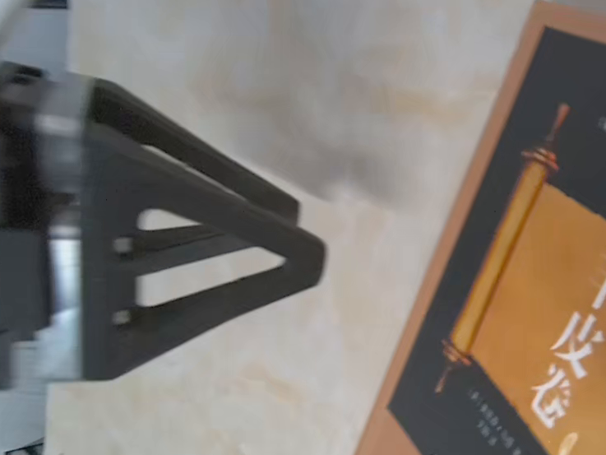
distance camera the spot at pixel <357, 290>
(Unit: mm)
247 millimeters.
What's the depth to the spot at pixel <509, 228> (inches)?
6.9 inches.
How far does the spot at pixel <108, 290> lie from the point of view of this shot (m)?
0.160 meters.
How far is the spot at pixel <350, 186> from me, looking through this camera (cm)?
25.2 centimeters.
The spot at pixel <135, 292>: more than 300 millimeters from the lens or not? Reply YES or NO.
NO.
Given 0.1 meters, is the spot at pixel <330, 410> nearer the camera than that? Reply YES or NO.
NO.
